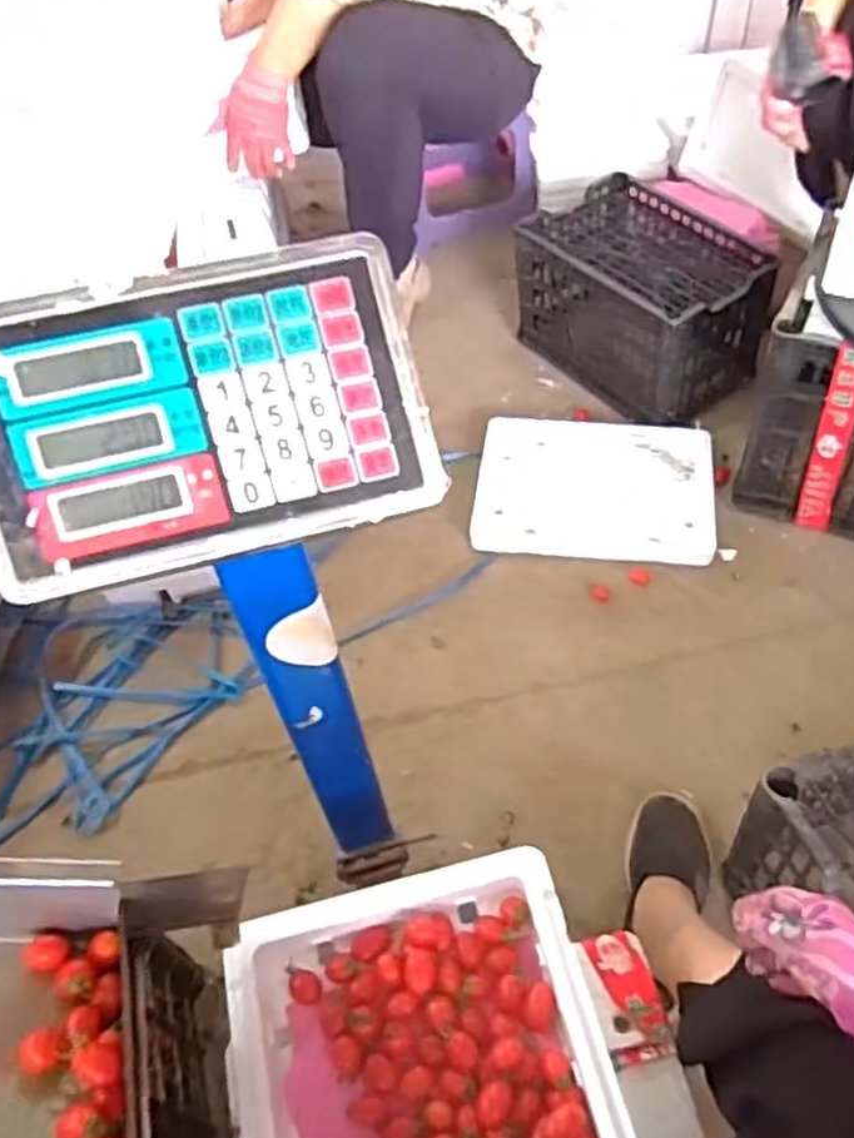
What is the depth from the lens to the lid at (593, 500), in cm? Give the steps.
Edge pixels: (475, 484), (716, 500)
True size across the view: about 36.6 cm
Size in the image = sqrt((716 - 475)^2 + (500 - 484)^2) = 242 px
Focal length: about 860 px
Depth = focal length * true size / size in the image = 860 * 36.6 / 242 = 130.1 cm
